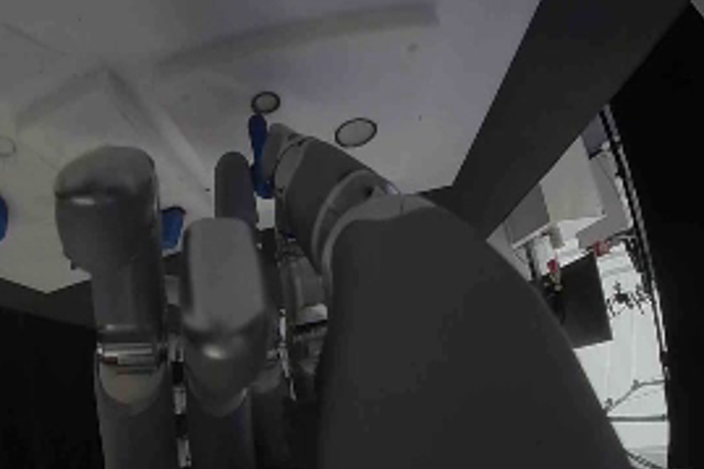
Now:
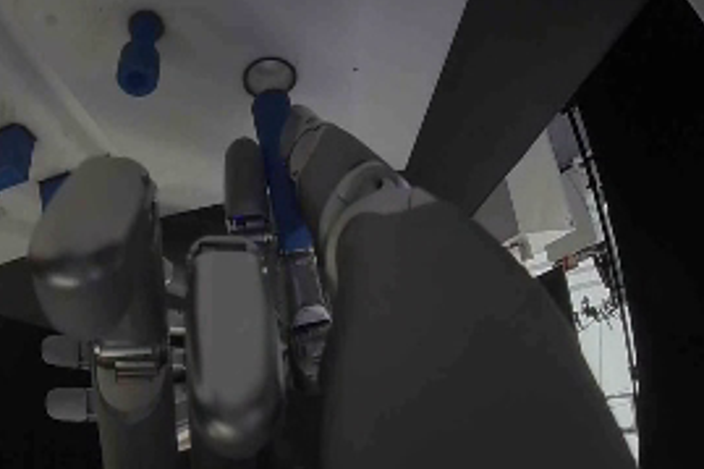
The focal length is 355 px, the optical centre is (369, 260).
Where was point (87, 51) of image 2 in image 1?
[210, 118]
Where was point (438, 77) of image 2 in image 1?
[485, 118]
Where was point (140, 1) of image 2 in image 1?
[262, 84]
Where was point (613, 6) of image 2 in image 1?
[629, 50]
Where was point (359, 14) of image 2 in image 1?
[429, 84]
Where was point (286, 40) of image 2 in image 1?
[372, 107]
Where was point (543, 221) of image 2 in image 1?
[573, 209]
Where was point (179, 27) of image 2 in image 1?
[291, 101]
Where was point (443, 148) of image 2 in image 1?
[485, 167]
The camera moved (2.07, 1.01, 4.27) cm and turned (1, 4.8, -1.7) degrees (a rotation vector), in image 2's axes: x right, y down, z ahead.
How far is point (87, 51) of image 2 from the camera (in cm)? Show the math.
Match in image 1: (210, 118)
Lens distortion: too large to triangulate
Depth ≈ 9.5 cm
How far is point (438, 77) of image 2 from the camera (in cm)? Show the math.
Match in image 1: (485, 118)
Lens distortion: too large to triangulate
Depth ≈ 17.0 cm
